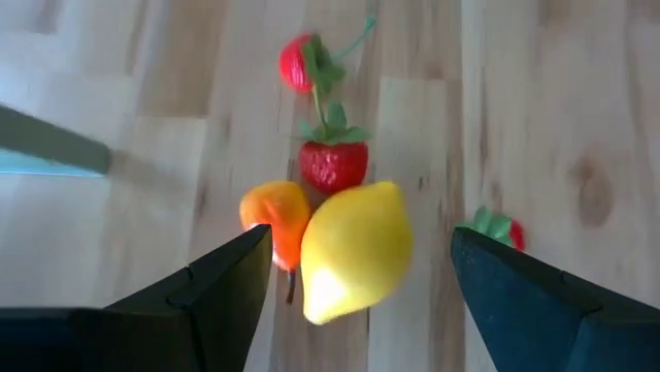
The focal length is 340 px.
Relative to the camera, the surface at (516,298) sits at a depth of 2.9 inches.
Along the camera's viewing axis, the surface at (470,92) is 6.9 inches out.
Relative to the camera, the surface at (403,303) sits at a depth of 6.1 inches.
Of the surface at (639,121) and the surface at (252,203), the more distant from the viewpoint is the surface at (639,121).
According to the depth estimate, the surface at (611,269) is 6.2 inches from the camera.
